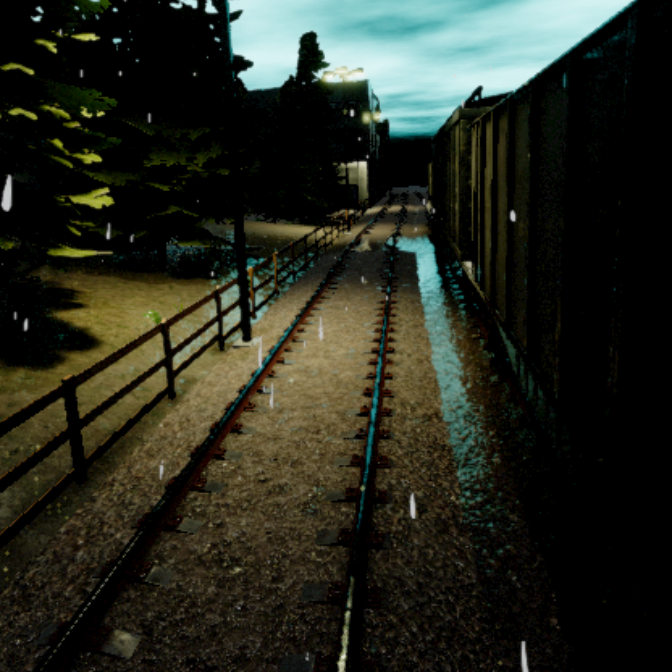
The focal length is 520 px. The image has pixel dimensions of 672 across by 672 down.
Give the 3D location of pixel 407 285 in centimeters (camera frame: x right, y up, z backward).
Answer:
(229, 171, -1686)

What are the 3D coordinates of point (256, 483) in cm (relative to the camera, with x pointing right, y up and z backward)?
(-96, -170, -629)

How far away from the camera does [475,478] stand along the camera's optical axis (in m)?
6.42

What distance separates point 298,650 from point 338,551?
1081 mm

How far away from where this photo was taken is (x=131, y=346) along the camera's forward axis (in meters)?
7.64

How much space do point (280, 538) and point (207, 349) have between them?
22.1ft

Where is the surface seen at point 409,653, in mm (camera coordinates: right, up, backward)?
(522, -2303, -4183)

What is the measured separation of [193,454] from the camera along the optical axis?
6.83 metres

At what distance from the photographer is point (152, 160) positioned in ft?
50.0

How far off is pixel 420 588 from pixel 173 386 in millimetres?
5616

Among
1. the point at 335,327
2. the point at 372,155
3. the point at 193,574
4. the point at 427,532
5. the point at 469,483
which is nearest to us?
the point at 193,574

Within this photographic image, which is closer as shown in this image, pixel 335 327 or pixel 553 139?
pixel 553 139

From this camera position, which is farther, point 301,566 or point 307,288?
point 307,288

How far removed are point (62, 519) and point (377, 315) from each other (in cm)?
867

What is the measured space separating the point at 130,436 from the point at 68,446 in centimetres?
89

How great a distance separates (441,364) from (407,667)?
645 centimetres

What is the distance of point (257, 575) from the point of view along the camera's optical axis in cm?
492

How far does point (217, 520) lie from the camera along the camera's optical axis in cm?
565

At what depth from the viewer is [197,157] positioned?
15921 mm

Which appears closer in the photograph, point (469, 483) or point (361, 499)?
point (361, 499)

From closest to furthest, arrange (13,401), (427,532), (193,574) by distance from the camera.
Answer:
(193,574) → (427,532) → (13,401)

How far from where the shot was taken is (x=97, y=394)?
8.34 m

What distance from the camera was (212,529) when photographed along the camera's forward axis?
5525 millimetres
